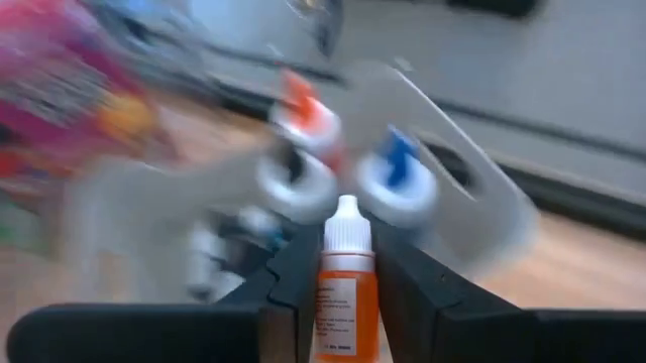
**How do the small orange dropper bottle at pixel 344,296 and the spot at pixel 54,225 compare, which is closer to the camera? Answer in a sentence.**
Comparing the small orange dropper bottle at pixel 344,296 with the spot at pixel 54,225, the nearer to the camera is the small orange dropper bottle at pixel 344,296.

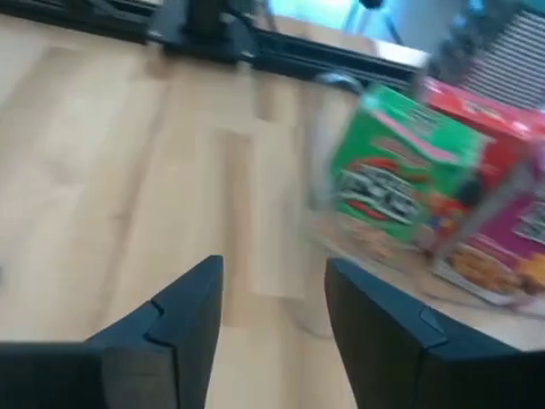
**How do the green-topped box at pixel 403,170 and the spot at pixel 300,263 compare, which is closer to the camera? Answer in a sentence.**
Comparing the green-topped box at pixel 403,170 with the spot at pixel 300,263, the nearer to the camera is the green-topped box at pixel 403,170.

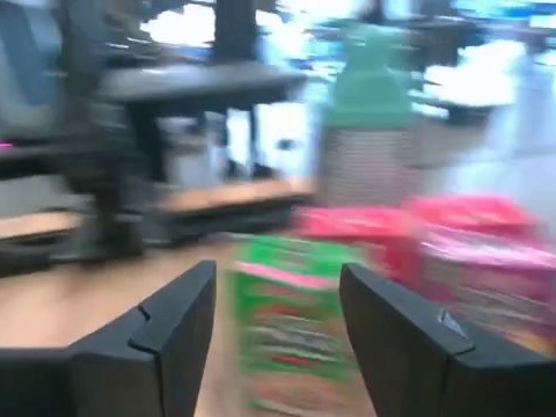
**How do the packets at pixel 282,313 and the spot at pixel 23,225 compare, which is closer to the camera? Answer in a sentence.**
Comparing the packets at pixel 282,313 with the spot at pixel 23,225, the nearer to the camera is the packets at pixel 282,313.

